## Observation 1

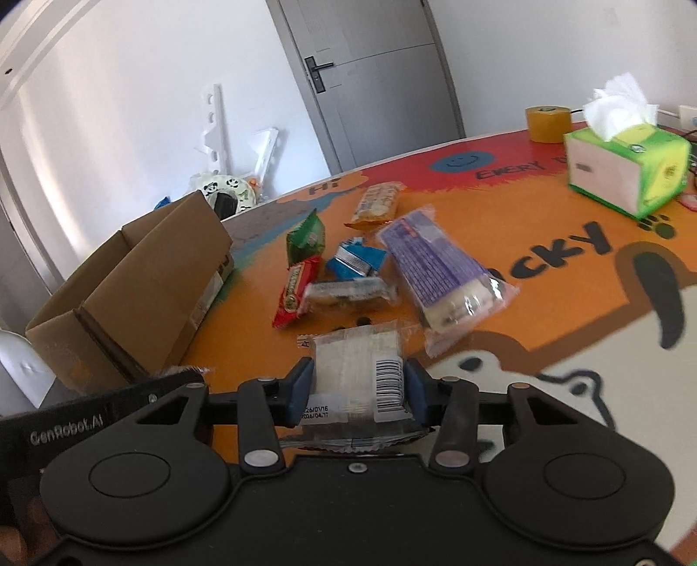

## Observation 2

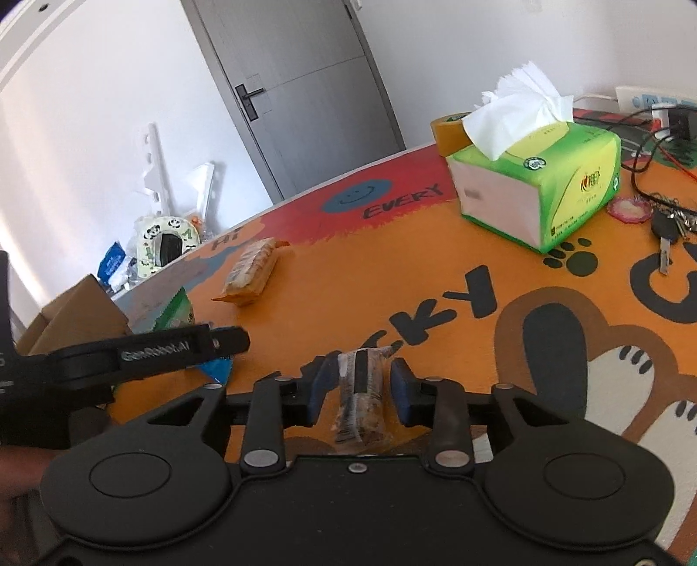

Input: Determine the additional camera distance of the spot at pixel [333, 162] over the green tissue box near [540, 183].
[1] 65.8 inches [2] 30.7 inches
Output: [1]
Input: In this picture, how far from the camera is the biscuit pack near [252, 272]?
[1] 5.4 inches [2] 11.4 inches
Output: [2]
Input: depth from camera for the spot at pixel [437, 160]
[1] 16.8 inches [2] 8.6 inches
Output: [1]
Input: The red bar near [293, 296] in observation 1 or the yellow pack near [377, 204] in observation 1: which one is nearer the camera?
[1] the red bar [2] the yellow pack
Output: [1]
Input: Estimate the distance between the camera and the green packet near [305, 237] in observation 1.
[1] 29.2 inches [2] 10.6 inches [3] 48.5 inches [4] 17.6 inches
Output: [2]
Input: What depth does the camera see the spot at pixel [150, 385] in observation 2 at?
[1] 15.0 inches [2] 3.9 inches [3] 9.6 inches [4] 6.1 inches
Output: [3]
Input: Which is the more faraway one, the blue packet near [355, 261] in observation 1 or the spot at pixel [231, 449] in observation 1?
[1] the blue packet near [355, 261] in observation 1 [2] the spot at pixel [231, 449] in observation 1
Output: [1]
